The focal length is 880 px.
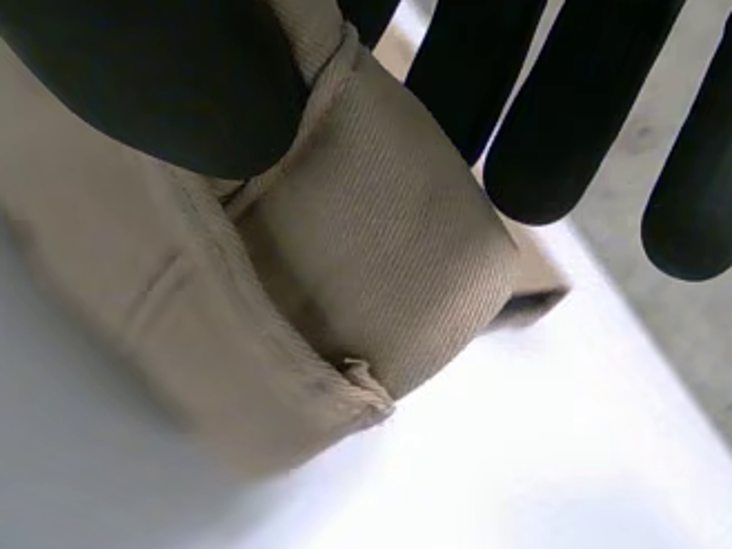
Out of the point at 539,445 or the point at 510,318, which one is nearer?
the point at 539,445

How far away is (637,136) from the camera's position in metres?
0.576

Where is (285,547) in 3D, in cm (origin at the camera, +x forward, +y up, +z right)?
(21.8, -6.7, -1.9)

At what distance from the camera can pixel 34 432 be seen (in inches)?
7.30

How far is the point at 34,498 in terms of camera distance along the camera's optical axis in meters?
0.177

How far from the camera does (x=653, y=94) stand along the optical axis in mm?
568

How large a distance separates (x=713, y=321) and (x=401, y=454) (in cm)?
36.9

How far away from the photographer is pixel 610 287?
588mm

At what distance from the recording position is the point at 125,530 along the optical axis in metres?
0.188

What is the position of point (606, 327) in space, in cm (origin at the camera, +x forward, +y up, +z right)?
(53.0, -3.3, 14.7)

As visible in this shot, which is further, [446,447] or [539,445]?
[539,445]

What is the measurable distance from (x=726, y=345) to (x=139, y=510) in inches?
18.79

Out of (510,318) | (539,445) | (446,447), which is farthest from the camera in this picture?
(510,318)

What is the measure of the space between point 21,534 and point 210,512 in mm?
47

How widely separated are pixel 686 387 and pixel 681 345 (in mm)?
29

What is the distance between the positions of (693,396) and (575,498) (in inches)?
10.66

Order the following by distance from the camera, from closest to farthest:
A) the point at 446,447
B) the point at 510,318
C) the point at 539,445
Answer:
the point at 446,447 → the point at 539,445 → the point at 510,318

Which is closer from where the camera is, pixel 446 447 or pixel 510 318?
pixel 446 447

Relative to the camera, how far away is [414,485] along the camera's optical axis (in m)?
0.274

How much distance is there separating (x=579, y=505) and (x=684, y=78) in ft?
1.064

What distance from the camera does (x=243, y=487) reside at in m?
0.220

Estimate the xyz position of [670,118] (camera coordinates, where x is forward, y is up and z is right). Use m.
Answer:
(0.565, 0.103, 0.202)

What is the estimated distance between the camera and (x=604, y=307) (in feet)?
1.814
